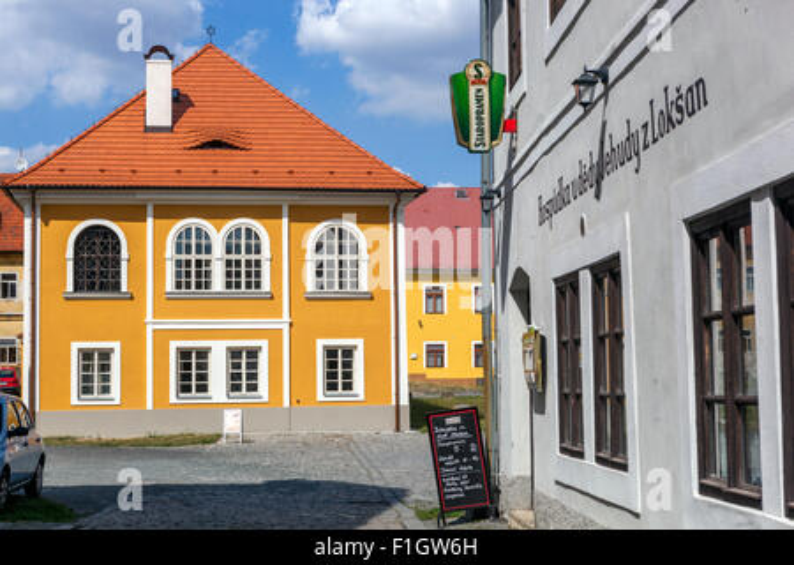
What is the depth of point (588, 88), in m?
8.94
